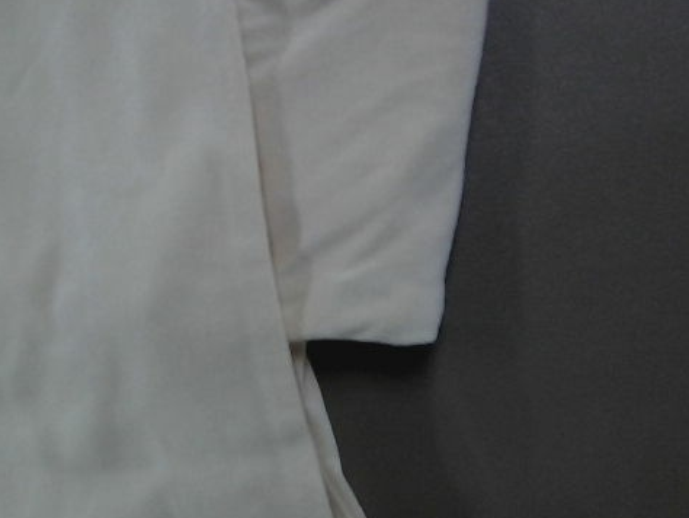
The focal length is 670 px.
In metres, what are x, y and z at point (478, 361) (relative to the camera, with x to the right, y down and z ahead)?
(0.031, 0.023, 0.156)

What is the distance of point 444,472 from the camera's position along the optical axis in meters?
0.160

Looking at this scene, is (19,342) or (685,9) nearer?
(685,9)

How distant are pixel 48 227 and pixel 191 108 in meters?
0.048

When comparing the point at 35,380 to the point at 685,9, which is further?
the point at 35,380

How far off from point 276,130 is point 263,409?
2.63 inches

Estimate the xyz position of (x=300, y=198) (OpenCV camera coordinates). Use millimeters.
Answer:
(-10, -14, 158)

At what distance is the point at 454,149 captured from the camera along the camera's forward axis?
15.2 centimetres

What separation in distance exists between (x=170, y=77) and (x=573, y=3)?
0.307 ft

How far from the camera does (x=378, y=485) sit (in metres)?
0.162

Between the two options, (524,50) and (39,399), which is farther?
(39,399)

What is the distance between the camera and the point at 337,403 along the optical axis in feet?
0.531

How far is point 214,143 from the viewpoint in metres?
0.159

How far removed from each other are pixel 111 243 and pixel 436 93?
0.086 metres

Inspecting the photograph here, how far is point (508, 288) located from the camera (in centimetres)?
15.4

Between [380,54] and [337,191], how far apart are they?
0.033 m

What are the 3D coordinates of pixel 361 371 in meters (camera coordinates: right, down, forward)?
(0.004, 0.027, 0.160)

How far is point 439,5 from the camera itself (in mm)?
150

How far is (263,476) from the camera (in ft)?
0.536

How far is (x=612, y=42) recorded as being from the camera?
146 millimetres

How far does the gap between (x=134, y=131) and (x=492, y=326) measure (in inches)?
3.81
